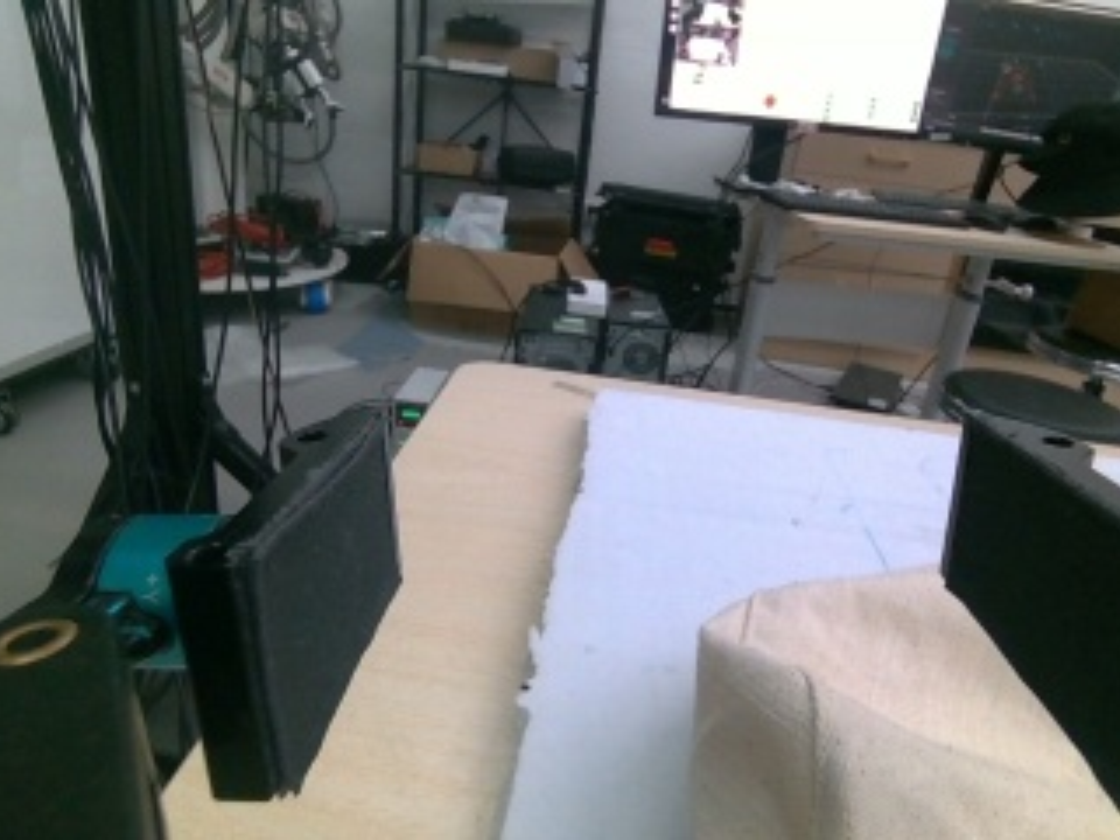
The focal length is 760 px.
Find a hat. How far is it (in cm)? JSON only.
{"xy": [1107, 134], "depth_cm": 148.3}
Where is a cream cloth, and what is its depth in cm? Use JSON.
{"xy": [880, 736], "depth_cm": 14.6}
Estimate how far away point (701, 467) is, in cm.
38.3
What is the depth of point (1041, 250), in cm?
149.9
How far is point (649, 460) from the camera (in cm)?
38.1
